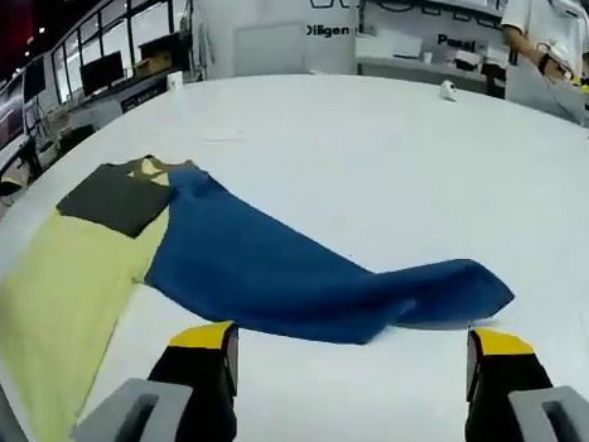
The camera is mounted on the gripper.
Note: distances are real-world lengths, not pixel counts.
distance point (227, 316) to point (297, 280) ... 6.5 centimetres.
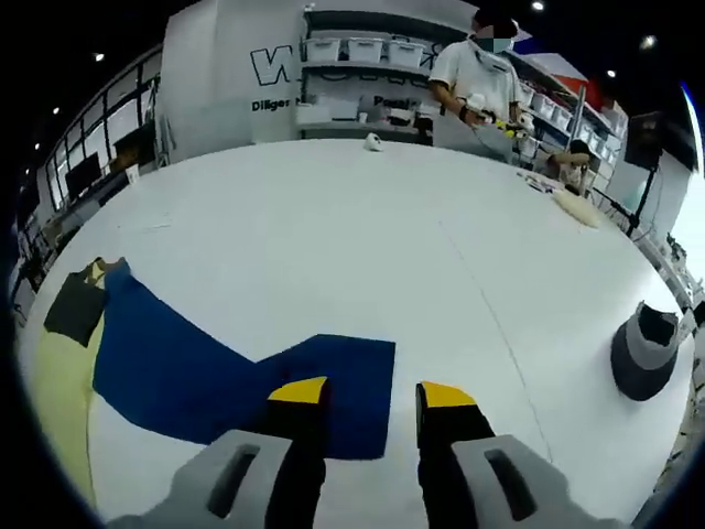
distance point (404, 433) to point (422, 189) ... 41.9 centimetres.
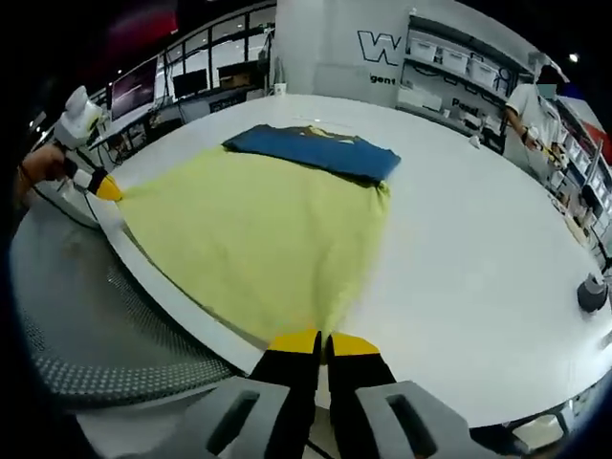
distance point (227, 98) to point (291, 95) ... 139.5 centimetres.
